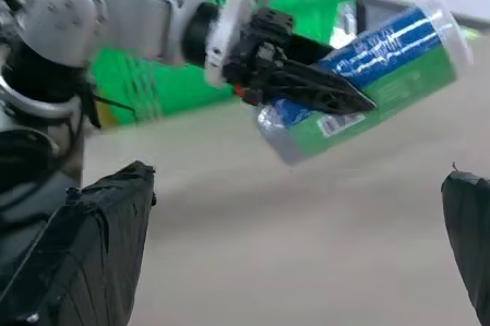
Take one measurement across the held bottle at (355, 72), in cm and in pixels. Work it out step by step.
True span ≈ 6.3 cm
Edges: (341, 47), (382, 121)
Span in the image = sqrt((382 - 341)^2 + (121 - 47)^2) = 85 px
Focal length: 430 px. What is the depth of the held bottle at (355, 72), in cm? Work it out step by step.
Depth = focal length * true span / span in the image = 430 * 6.3 / 85 = 31.9 cm
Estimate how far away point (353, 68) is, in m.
0.306
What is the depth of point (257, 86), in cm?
30.9
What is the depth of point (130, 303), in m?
0.083
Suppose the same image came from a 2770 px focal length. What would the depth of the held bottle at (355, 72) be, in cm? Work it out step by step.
Depth = focal length * true span / span in the image = 2770 * 6.3 / 85 = 205.3 cm
